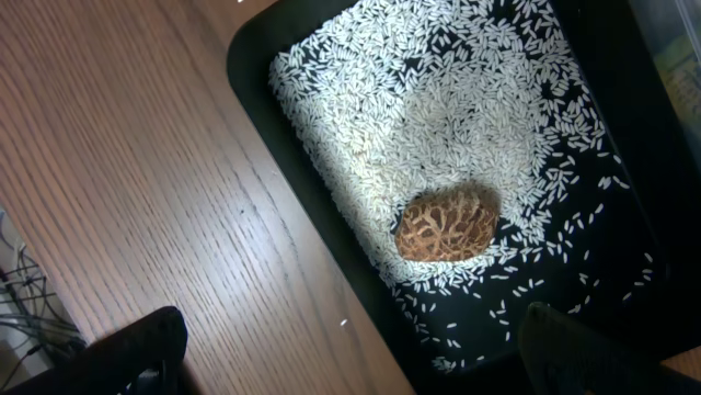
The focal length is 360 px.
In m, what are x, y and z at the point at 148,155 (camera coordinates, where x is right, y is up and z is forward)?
(-0.138, 0.029, 0.238)

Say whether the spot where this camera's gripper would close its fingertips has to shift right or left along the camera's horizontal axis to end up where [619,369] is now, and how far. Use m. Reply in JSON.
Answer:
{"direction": "right", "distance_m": 0.048}

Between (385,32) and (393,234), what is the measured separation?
124 mm

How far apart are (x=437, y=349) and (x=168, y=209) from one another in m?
0.212

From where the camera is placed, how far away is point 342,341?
0.839 ft

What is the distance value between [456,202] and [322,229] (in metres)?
0.085

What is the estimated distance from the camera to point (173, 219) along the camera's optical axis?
246 mm

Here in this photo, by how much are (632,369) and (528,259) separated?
7.24 inches

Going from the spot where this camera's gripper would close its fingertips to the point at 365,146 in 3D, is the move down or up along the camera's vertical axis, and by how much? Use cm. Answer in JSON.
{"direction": "up", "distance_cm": 6.6}

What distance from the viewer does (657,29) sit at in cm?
19.2

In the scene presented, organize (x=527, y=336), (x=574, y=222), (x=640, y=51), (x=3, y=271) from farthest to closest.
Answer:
(x=3, y=271)
(x=574, y=222)
(x=640, y=51)
(x=527, y=336)

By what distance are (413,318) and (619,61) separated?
0.198 metres

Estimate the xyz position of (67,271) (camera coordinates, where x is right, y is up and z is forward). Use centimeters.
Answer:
(-21.2, -5.4, 26.1)

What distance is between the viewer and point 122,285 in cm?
26.0

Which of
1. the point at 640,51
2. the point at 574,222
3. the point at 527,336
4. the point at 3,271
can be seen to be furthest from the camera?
the point at 3,271

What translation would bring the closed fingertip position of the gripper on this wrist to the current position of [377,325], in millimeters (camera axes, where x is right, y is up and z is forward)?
(17, -49, 137)

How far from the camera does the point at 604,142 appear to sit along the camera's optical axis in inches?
8.38

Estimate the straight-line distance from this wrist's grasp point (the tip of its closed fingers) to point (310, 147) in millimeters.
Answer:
149

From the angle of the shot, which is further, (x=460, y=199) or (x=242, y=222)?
(x=242, y=222)

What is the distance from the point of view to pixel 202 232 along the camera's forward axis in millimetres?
246

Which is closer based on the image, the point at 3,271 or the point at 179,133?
the point at 179,133

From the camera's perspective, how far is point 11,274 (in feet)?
2.763

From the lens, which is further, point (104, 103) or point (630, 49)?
point (104, 103)

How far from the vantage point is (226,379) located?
269 millimetres

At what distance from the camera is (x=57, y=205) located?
0.251 metres

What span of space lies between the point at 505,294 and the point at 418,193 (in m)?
0.091

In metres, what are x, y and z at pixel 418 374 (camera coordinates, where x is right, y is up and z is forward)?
(0.046, -0.122, 0.246)
